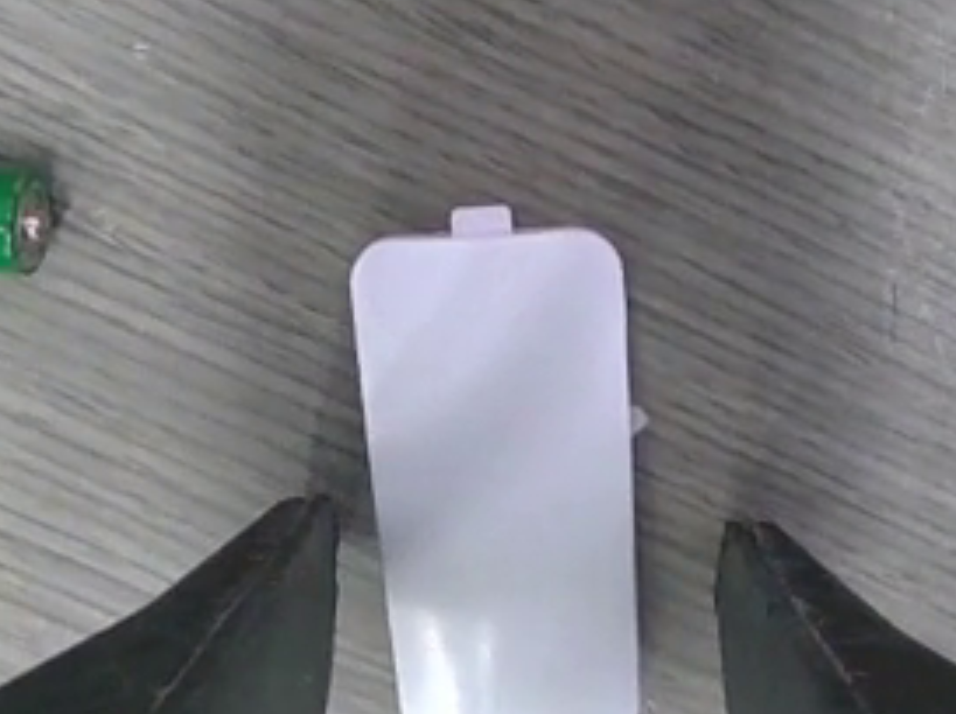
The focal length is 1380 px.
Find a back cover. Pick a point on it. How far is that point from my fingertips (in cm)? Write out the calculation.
Where the fingertips would meet: at (522, 543), depth ≈ 14.9 cm
Back cover: at (499, 456), depth ≈ 14.7 cm
Forward = object depth − fingertip depth = 14.7 − 14.9 = -0.2 cm
Right of the fingertips ≈ -0.2 cm
Down from the fingertips ≈ -0.9 cm
Distance = √(forward² + right² + down²) = √((-0.2)² + (-0.2)² + (-0.9)²) = 0.9 cm
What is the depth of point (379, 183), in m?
0.135
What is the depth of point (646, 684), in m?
0.159
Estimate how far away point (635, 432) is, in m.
0.145
